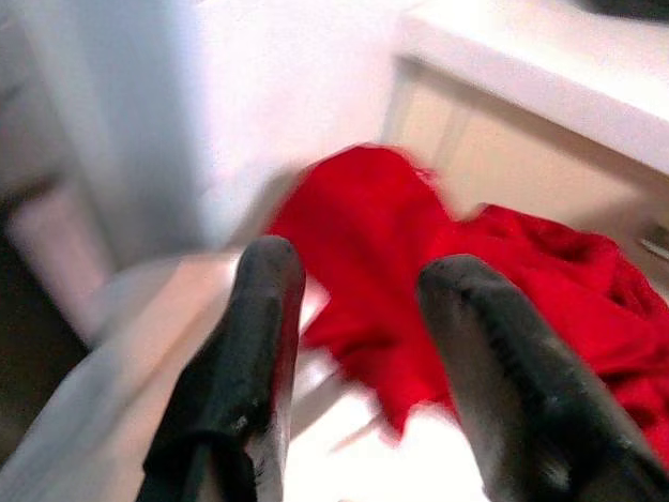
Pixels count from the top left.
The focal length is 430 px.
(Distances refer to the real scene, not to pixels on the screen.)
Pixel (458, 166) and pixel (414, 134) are 2.3 in apart.
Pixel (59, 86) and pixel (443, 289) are 9.5 in apart.
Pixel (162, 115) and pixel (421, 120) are 12.2 in apart.
